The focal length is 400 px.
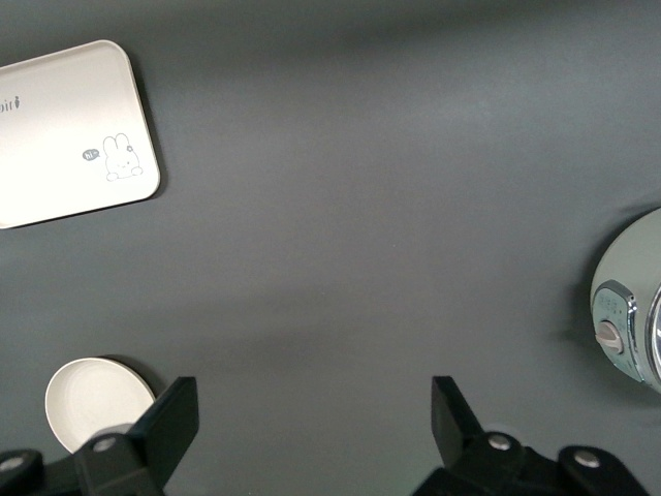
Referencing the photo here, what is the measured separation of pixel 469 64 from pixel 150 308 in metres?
0.588

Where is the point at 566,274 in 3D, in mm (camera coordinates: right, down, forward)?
(324, 34, 552)

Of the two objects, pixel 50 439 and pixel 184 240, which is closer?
pixel 184 240

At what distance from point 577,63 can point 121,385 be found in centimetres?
82.4

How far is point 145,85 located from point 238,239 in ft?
0.838

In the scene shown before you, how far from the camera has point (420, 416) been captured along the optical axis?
61.9cm

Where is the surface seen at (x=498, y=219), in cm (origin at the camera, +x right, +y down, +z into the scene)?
(22.7, -4.1, 54.8)

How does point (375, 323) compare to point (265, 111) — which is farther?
point (375, 323)

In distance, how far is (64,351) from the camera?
670mm

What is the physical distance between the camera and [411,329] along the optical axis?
23.34 inches

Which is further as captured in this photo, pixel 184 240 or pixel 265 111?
pixel 184 240

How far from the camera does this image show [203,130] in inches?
22.43

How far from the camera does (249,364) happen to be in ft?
2.081

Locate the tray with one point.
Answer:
(72, 134)

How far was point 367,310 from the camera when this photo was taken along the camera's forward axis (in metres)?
0.595

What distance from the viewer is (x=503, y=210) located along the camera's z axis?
0.545m

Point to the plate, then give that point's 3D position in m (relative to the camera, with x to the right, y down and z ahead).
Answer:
(93, 403), at (-0.410, 0.263, 0.677)

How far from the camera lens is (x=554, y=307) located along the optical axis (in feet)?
1.847

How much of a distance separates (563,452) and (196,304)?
0.591m
